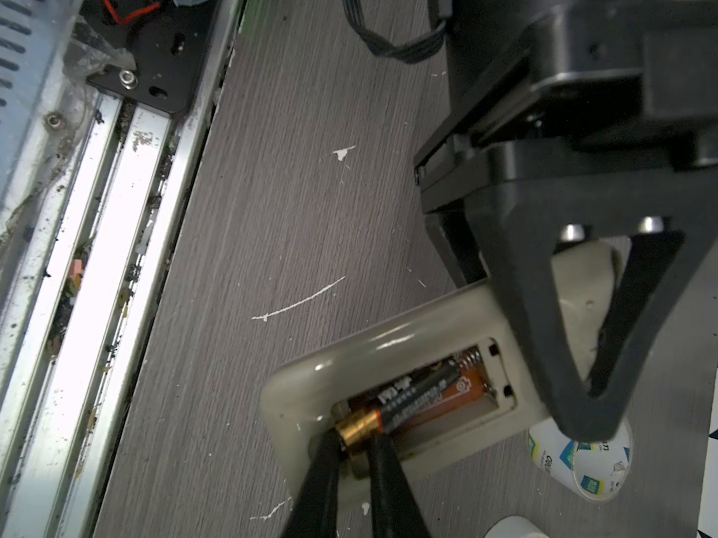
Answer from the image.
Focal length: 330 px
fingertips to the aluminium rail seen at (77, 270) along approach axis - 5.1in
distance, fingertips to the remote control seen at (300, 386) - 0.9in
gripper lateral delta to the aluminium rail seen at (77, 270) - Left: 7.1in
